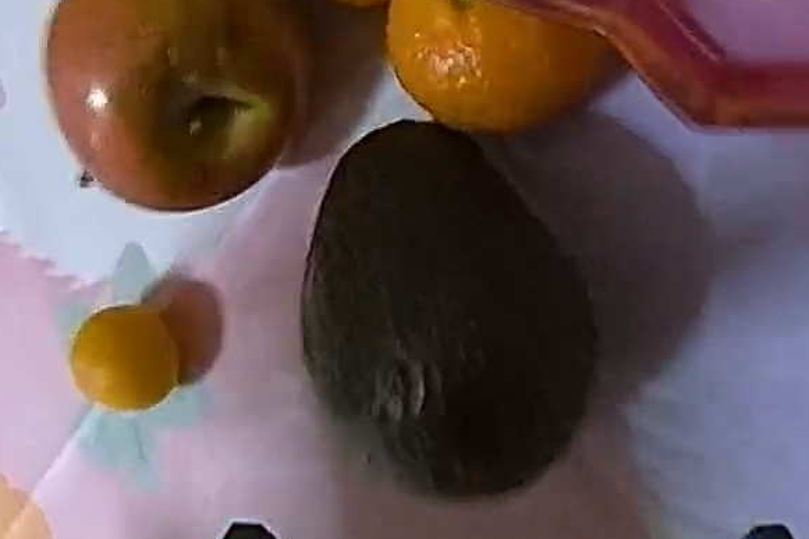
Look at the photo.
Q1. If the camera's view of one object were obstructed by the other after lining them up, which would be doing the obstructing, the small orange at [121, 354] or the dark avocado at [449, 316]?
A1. the dark avocado

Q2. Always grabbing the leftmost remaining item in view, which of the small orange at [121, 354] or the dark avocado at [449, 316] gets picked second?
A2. the dark avocado

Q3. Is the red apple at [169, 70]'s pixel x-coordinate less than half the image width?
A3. yes

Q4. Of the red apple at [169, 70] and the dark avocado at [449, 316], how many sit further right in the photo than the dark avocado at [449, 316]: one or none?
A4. none

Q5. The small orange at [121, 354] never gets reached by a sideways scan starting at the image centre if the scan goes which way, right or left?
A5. right

